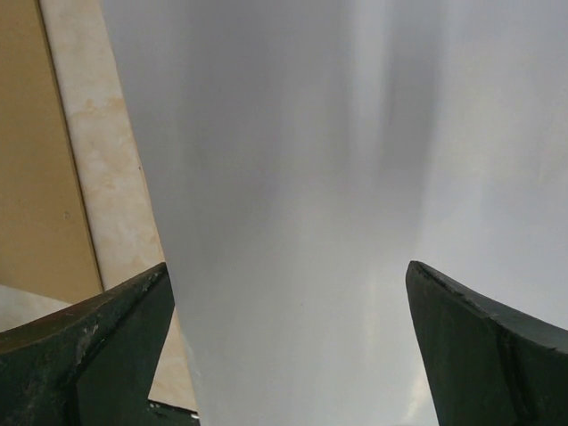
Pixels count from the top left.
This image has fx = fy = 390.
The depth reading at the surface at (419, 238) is 20.8 cm.
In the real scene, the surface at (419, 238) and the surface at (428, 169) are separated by 4.0 cm, point to point.
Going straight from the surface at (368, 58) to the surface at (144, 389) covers 16.2 cm.
